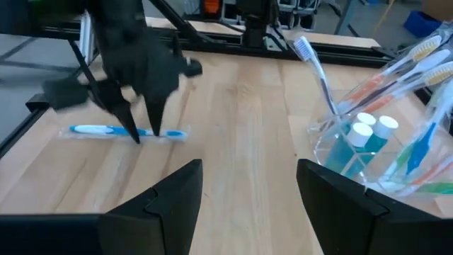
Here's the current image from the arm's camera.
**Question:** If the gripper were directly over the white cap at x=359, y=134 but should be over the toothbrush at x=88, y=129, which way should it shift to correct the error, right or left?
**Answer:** Left.

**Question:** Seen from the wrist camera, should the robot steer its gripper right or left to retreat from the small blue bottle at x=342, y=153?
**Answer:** Left.

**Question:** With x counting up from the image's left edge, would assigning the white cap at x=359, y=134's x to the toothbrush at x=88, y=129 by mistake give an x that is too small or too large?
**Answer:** Too large.

